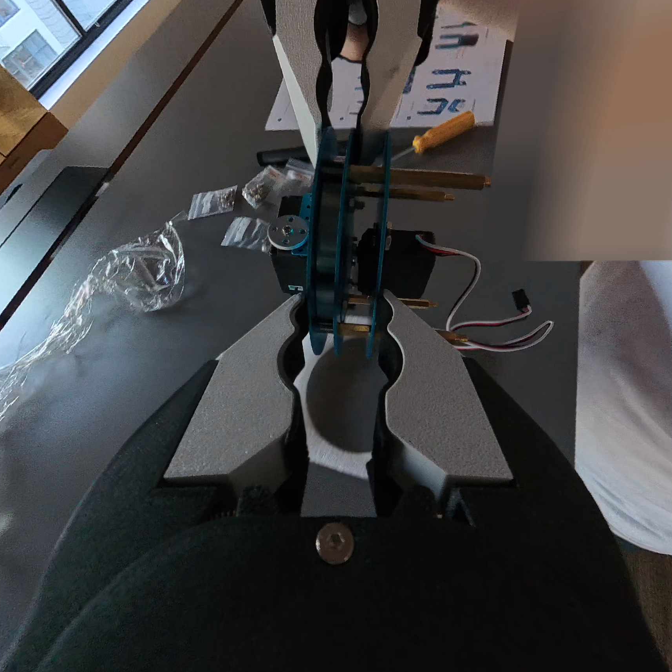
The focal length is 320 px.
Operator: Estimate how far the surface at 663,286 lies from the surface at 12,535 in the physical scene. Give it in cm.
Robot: 49.1 cm
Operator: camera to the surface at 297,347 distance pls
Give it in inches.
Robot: 4.1 in
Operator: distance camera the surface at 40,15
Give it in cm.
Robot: 265.8 cm
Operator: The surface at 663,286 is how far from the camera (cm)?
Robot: 15.7 cm
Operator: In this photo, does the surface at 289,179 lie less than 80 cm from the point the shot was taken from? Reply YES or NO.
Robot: YES
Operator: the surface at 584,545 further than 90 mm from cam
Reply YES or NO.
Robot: NO
